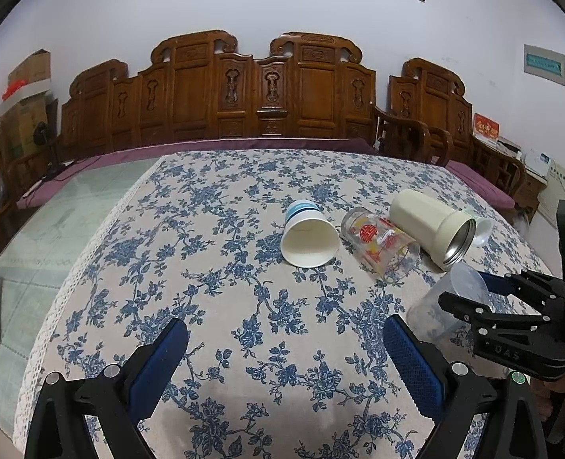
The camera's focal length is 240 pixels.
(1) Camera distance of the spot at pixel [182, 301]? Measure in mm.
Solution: 253
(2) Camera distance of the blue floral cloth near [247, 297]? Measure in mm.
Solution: 265
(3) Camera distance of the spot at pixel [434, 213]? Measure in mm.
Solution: 305
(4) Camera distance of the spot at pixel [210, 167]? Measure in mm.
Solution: 578
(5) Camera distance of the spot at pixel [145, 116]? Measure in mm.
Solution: 1176
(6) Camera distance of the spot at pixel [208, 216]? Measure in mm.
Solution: 398
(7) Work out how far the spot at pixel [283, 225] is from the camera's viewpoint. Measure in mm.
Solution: 383
